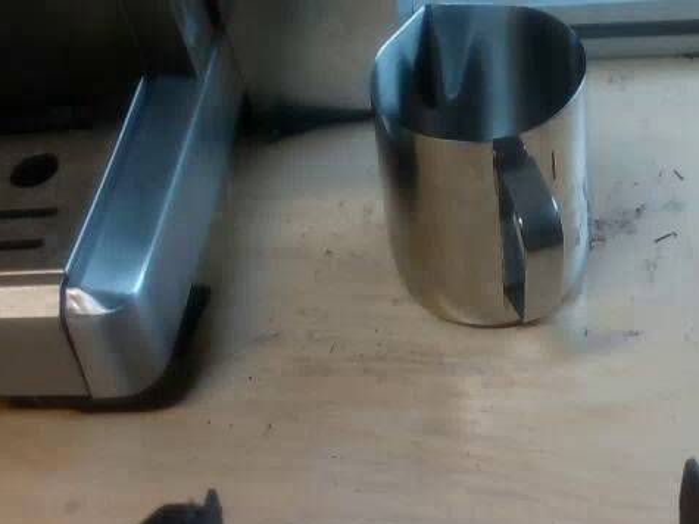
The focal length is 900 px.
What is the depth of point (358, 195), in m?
0.401
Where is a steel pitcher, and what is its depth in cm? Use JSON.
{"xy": [481, 164], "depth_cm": 27.9}
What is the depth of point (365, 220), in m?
0.391
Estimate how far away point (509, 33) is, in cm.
32.1
